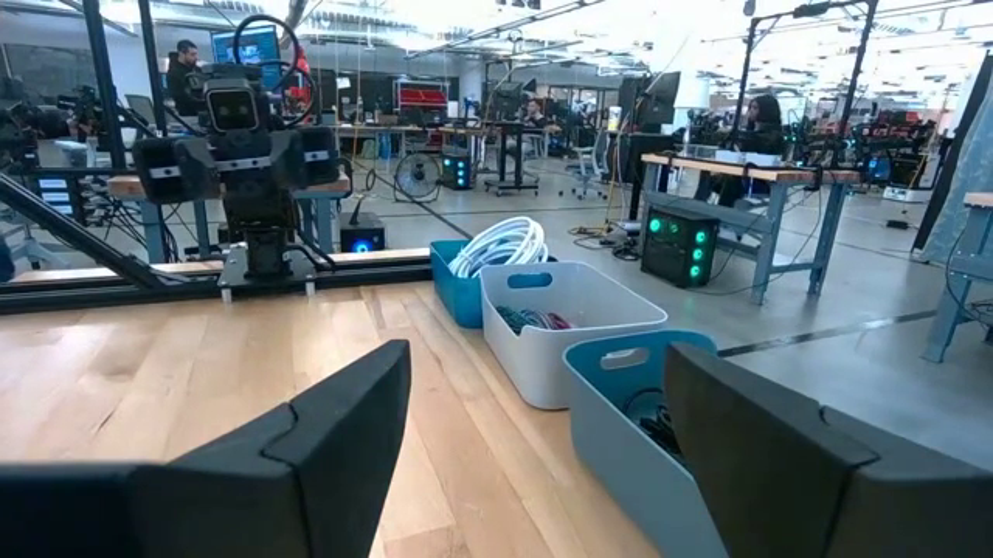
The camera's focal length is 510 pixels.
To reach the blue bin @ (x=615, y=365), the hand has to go right.
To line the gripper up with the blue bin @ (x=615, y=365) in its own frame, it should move 0.089 meters to the right and 0.159 meters down.
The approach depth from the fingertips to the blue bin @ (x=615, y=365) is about 0.269 meters.
